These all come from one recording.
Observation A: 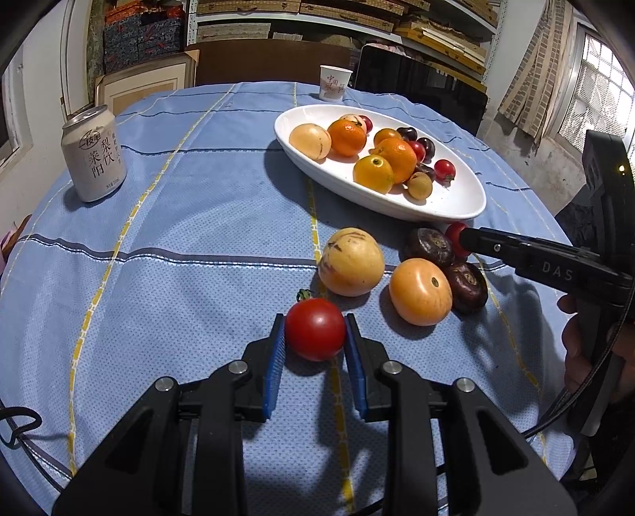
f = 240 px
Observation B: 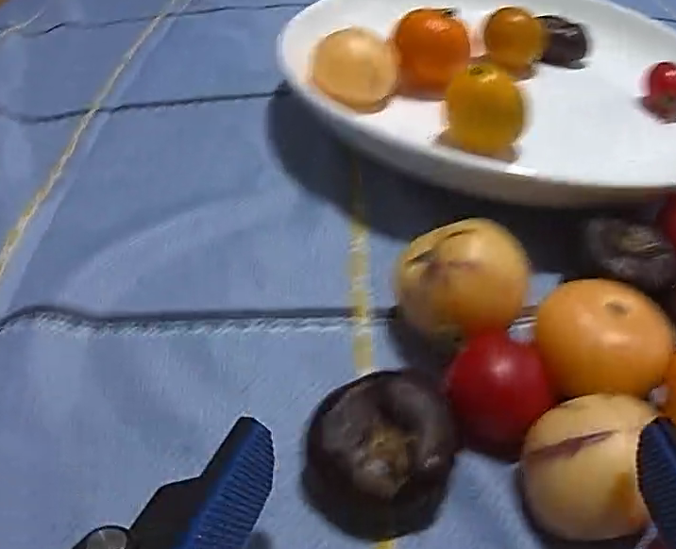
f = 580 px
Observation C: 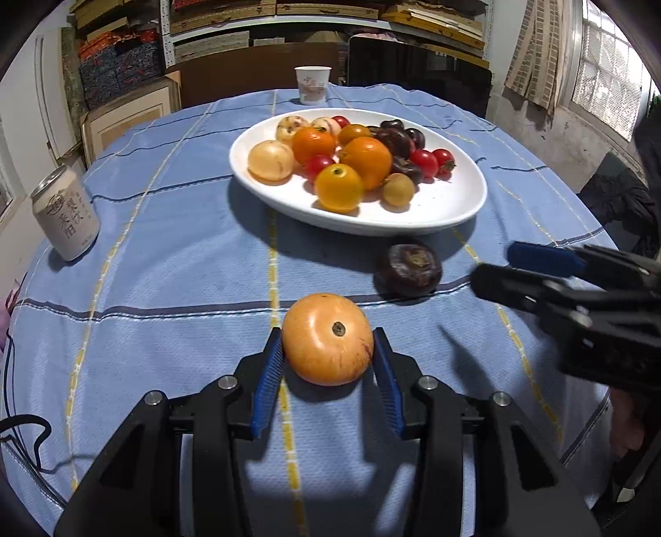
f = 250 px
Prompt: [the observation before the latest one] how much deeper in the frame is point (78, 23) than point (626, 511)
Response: 33.3 cm

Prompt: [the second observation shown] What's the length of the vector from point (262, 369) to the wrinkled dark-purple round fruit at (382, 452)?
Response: 5.9 cm

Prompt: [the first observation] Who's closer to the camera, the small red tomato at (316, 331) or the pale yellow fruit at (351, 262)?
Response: the small red tomato

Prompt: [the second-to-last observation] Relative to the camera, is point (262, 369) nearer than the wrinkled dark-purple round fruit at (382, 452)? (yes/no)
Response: no

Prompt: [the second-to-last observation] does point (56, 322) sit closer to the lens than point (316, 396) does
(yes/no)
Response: no

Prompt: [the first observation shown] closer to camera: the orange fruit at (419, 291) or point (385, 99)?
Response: the orange fruit at (419, 291)

